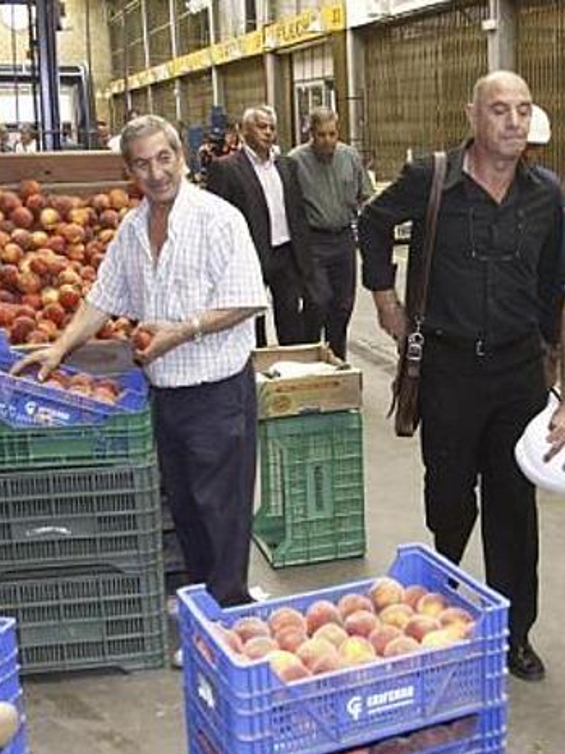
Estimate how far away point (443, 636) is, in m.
2.072
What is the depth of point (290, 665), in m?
1.994
